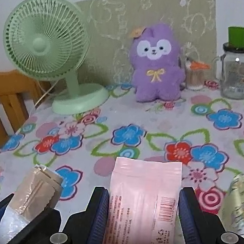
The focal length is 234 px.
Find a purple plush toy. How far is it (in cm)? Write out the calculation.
Location: (156, 62)
Endpoints: (132, 64), (179, 61)
Apparent span = sqrt((179 - 132)^2 + (64 - 61)^2) = 47 px
Actual span: about 12.6 cm
Distance from the camera = focal length * actual span / apparent span = 234 * 12.6 / 47 = 62.7 cm
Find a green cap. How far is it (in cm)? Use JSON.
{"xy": [238, 37], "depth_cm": 49.6}
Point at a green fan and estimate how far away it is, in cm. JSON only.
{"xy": [46, 42], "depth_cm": 45.8}
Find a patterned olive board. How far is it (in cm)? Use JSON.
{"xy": [106, 15], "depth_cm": 62.5}
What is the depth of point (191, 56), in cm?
67.4
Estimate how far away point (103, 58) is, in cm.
70.7
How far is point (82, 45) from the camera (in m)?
0.493
